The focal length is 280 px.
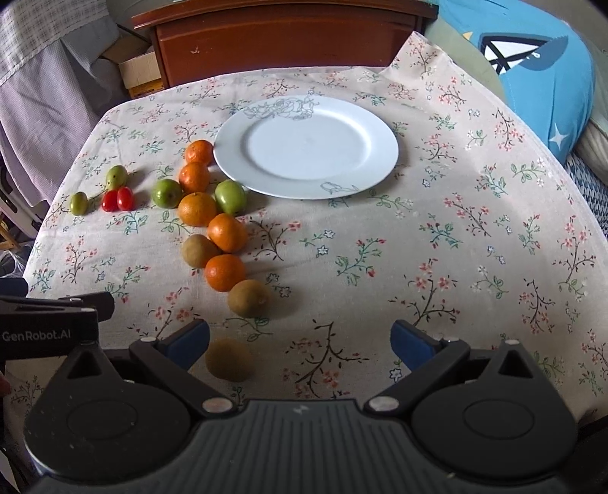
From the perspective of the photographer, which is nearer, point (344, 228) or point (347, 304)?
point (347, 304)

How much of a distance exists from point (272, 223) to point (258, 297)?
0.084 m

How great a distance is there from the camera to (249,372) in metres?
0.166

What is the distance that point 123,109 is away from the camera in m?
0.378

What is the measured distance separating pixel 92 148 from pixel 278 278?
0.373 m

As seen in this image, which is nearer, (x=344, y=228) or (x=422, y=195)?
(x=344, y=228)

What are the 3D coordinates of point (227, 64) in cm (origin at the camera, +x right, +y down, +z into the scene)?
(-12.3, -32.3, 38.7)

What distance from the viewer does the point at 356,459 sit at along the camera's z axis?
41mm

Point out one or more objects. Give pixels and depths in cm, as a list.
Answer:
- empty plate (380,167): 26.8 cm

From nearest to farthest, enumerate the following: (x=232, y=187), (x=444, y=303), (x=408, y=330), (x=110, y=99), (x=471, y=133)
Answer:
(x=408, y=330), (x=444, y=303), (x=232, y=187), (x=471, y=133), (x=110, y=99)

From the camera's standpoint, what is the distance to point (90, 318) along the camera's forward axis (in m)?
0.096

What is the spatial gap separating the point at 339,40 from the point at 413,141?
230mm

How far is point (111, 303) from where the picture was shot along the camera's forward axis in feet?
0.517

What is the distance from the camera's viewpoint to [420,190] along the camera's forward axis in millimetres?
267

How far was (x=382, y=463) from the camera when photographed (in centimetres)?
3.9

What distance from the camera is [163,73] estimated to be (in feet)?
1.250

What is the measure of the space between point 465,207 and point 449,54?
268mm

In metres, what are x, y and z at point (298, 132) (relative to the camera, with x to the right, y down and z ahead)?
(-0.001, -0.146, 0.314)
